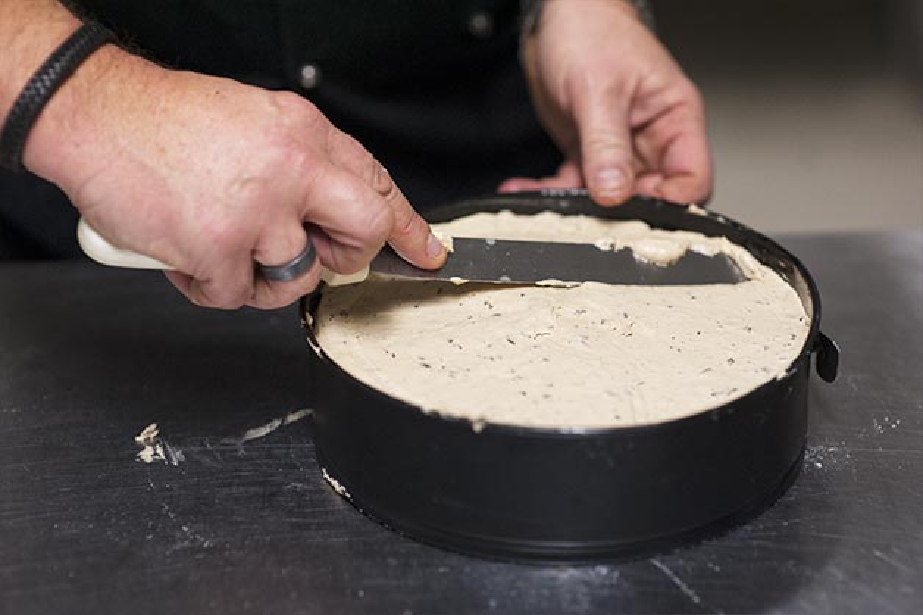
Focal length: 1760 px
How far into the scene is pixel (x=106, y=240), counting from the camera?
[a] 750 millimetres [b] 1233 millimetres
Answer: [a] 750 millimetres
How far into the scene is pixel (x=299, y=11), counting from the camera?
[a] 1018 millimetres [b] 1768 millimetres
Answer: [a] 1018 millimetres
How far into the scene is the round cake tin at (x=570, y=465), counting from the camera?
[a] 1218 millimetres [b] 434 millimetres [c] 727 millimetres [d] 2042 millimetres
Answer: [c] 727 millimetres
How far into the scene is the black ring on finger at (x=290, y=267), counting from the camera?
[a] 1659 millimetres [b] 3617 millimetres [c] 761 millimetres
Answer: [c] 761 millimetres
How far into the scene is the white knife handle at (x=147, y=262), counting from the camera?
[a] 249 millimetres [b] 434 millimetres [c] 755 millimetres [d] 143 millimetres
Answer: [c] 755 millimetres
How far into the scene is the metal knife blade at (x=559, y=267), counting from the camera?
[a] 867 millimetres [b] 441 millimetres
Answer: [a] 867 millimetres
Compare the depth of pixel (x=762, y=265) and pixel (x=385, y=524); which is closer to the camera?
[a] pixel (x=385, y=524) [b] pixel (x=762, y=265)
Answer: [a] pixel (x=385, y=524)
